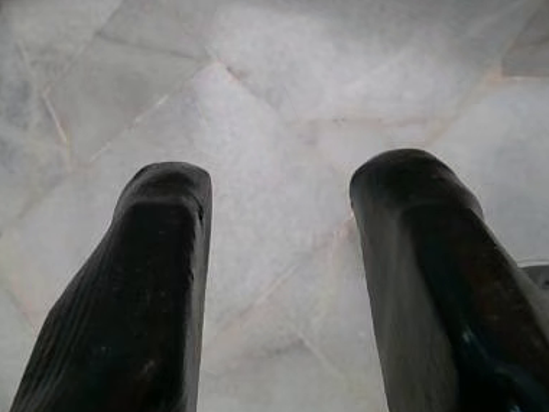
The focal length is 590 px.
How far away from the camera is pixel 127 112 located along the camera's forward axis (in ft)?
2.238

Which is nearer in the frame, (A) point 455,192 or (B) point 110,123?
(A) point 455,192

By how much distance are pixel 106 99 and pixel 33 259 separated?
0.210 meters

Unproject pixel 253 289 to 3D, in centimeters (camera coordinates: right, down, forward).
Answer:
(-2.3, 9.1, 66.1)

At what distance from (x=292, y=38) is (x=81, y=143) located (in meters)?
0.278

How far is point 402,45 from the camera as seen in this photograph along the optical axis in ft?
2.097

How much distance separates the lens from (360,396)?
646 mm

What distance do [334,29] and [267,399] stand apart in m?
0.412

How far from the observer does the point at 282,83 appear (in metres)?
0.657

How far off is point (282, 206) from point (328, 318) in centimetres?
13.0

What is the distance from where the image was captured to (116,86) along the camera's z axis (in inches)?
26.96

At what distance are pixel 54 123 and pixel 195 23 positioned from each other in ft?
0.688

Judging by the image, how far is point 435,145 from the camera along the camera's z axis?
633 mm

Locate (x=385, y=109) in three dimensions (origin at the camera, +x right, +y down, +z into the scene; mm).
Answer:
(120, -106, 641)

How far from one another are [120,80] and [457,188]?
2.132ft

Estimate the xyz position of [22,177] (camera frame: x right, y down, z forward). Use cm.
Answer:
(-30.6, -3.5, 70.2)

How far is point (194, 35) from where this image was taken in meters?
0.672

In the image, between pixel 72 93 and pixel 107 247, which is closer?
pixel 107 247

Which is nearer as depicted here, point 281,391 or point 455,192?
point 455,192

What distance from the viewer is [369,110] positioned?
643 millimetres

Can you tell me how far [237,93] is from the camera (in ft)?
2.179
